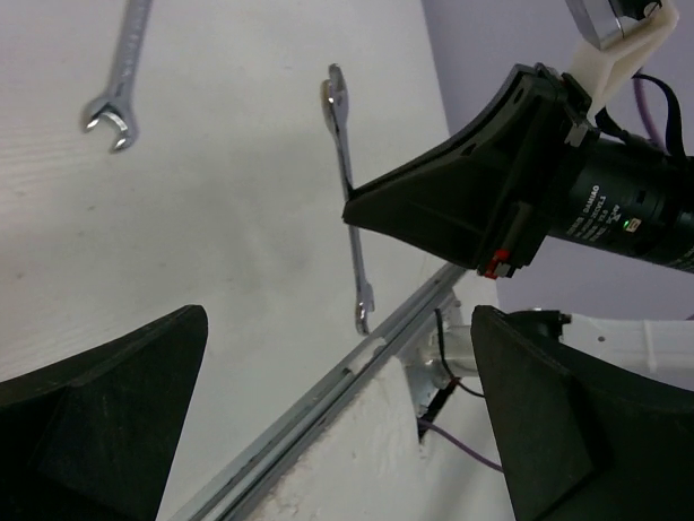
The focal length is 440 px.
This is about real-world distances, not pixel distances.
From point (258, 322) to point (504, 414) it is 0.25 metres.
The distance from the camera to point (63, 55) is 0.24 metres.
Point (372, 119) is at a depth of 0.52 metres.
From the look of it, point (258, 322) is 0.34 metres from the camera.
